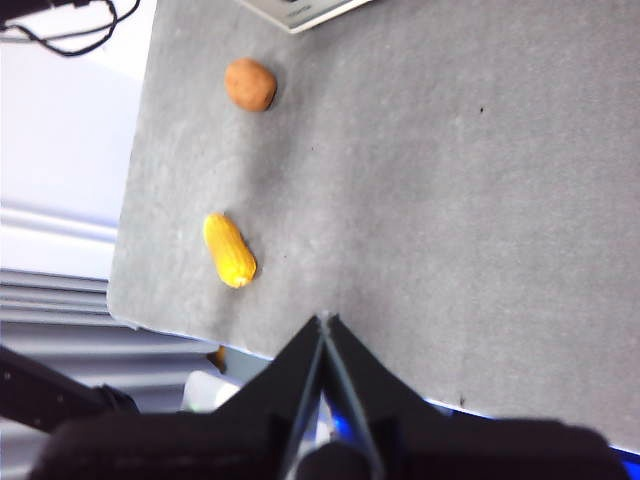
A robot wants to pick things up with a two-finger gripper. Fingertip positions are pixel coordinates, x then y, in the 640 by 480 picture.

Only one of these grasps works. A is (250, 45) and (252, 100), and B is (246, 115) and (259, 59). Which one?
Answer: B

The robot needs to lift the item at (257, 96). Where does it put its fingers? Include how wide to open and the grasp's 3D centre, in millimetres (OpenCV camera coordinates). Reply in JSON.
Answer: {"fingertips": [[242, 116], [267, 58]], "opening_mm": 83, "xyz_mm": [-99, -205, 614]}

